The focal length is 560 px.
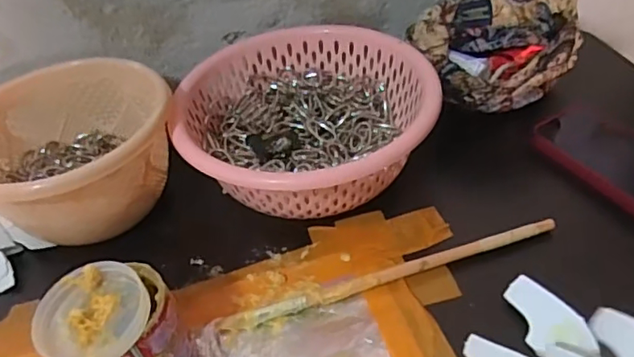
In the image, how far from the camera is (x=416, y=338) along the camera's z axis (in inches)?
15.11

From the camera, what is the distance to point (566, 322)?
1.229 ft

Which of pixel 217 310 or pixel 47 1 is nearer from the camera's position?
pixel 217 310

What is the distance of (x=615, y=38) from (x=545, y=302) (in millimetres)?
445

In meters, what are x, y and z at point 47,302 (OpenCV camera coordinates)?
(-0.162, 0.075, 0.337)

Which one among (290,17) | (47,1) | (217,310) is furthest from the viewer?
(290,17)

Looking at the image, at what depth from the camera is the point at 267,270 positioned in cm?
44.1

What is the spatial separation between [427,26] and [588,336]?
0.293 m

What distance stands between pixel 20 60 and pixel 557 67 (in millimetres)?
503

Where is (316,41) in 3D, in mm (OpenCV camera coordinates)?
(0, -137, 560)

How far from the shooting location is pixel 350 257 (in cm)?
44.2

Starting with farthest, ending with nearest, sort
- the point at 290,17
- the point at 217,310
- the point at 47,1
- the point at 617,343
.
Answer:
the point at 290,17 > the point at 47,1 > the point at 217,310 > the point at 617,343

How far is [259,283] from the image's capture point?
1.414 ft

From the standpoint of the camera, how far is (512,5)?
0.520m

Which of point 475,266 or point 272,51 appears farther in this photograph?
point 272,51

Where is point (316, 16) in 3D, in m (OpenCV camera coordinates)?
(0.000, -0.168, 0.578)

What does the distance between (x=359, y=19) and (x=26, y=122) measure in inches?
13.43

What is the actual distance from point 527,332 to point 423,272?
0.083 m

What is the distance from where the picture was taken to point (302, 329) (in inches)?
15.61

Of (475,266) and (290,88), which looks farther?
(290,88)

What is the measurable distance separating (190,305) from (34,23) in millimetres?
305

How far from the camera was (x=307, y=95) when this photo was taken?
1.822ft

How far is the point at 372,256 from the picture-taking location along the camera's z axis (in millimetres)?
441
